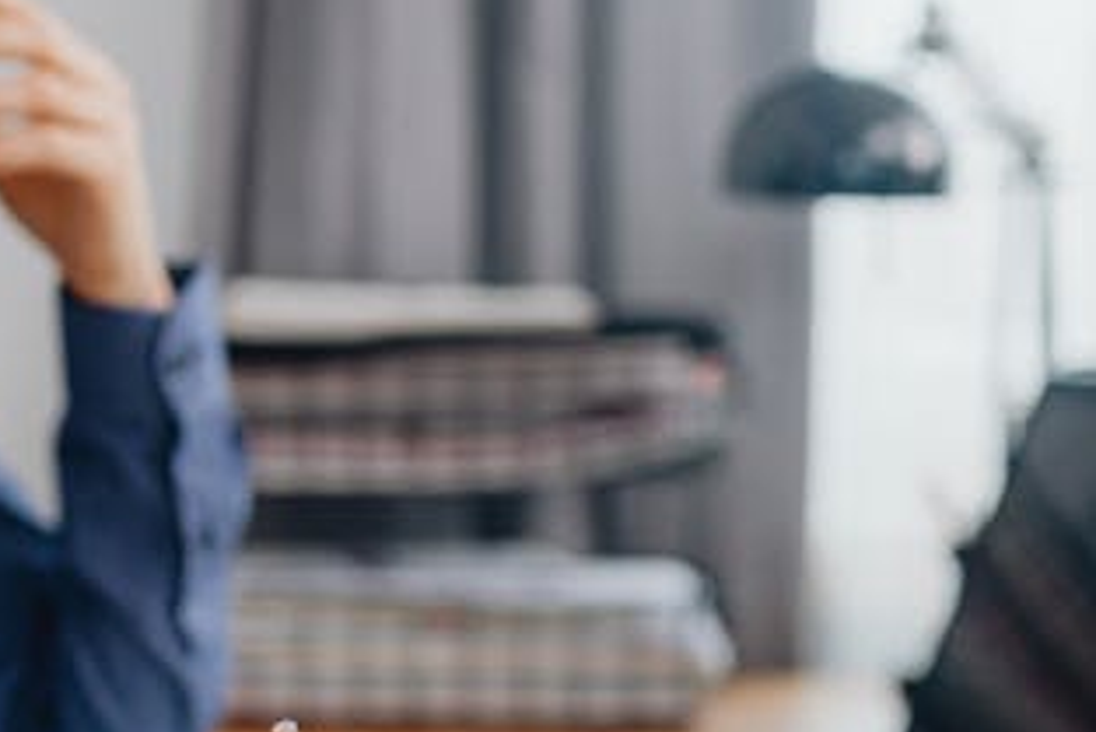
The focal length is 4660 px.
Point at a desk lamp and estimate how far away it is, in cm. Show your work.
Location: (894, 148)
Opposite edges: (751, 96), (1052, 208)
Size in pixels = √((1052 − 751)² + (208 − 96)²) = 321 px
Real size ≈ 13.3 cm
Depth = focal length × real size ÷ size in pixels = 4660 × 13.3 ÷ 321 = 193.1 cm
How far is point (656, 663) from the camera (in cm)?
192.4
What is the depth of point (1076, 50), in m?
2.085
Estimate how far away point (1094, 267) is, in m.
2.112
